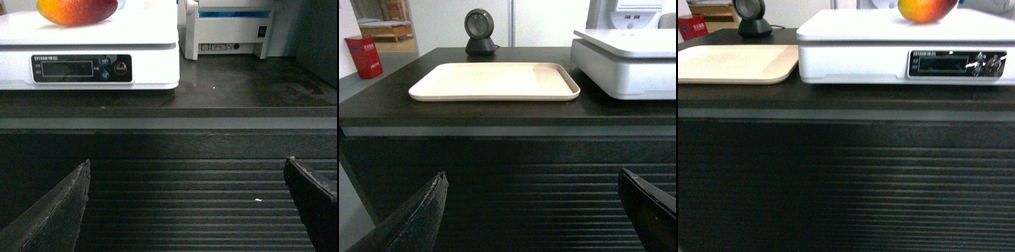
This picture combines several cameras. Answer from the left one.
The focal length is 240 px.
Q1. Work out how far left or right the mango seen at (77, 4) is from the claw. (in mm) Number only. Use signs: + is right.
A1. -135

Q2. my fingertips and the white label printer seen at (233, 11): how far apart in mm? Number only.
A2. 427

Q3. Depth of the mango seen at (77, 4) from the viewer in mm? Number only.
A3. 338

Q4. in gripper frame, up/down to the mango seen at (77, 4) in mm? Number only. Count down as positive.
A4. -38

